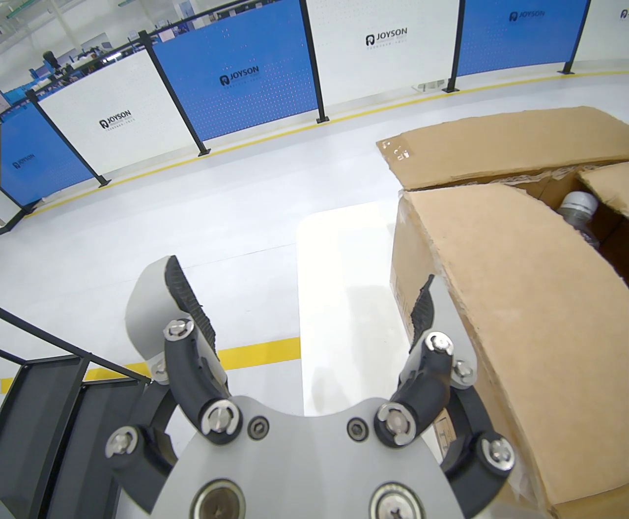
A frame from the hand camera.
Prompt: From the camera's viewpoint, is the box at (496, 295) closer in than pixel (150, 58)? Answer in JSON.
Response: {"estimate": true}

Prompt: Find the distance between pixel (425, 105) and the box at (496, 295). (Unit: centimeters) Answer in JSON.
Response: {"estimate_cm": 289.4}

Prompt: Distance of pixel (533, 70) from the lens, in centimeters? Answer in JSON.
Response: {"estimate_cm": 222.8}

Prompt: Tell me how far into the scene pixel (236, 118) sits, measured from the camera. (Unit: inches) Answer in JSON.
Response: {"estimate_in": 98.9}

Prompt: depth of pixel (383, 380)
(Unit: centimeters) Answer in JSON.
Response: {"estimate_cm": 26.7}

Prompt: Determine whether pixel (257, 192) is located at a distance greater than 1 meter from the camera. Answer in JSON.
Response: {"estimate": true}

